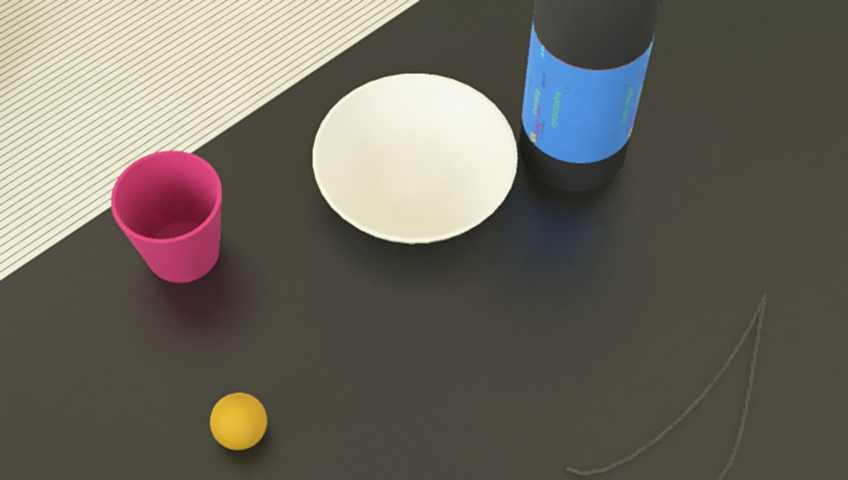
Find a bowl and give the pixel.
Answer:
(414, 158)

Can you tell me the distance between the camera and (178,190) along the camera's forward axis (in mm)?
1001

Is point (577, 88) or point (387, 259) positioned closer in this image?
point (577, 88)

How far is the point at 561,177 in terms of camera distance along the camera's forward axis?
3.399ft

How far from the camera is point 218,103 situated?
2139 millimetres

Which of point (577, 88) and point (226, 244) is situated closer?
point (577, 88)

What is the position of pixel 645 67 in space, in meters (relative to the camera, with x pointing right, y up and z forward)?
(0.162, 0.126, 0.953)

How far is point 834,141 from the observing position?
107.5 centimetres

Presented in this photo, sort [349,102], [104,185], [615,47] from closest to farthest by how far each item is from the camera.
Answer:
[615,47] < [349,102] < [104,185]

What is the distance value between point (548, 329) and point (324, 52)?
1297 millimetres

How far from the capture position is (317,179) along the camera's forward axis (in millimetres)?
1006

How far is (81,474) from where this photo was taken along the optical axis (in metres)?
0.924

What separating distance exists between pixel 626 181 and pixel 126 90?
1294mm

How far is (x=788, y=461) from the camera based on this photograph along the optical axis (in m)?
0.931

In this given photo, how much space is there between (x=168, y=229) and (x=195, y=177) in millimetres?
62

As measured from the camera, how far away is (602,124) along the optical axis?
97.4cm

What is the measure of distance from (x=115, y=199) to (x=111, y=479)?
0.201m

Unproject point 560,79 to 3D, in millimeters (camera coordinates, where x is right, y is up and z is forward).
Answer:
(98, 115, 937)
